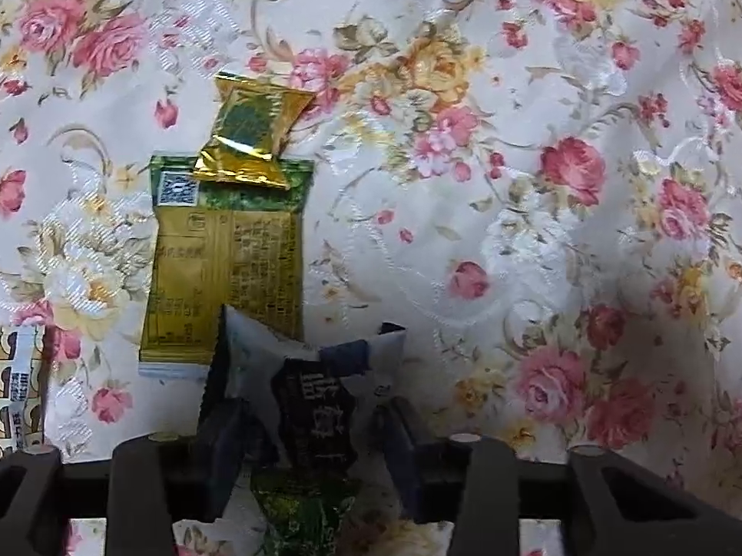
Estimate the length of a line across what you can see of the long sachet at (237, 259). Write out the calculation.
True size ≈ 4.6 cm
Edge pixels: (154, 254), (302, 263)
Apparent size = √((302 - 154)² + (263 - 254)²) = 148 px
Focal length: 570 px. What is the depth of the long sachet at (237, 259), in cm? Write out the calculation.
Depth = focal length × true size / apparent size = 570 × 4.6 / 148 = 17.7 cm
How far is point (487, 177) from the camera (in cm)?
18.4
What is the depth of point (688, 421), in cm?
18.3
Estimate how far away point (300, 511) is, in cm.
15.9
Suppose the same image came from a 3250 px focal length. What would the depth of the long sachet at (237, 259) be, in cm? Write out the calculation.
Depth = focal length × true size / apparent size = 3250 × 4.6 / 148 = 101.0 cm
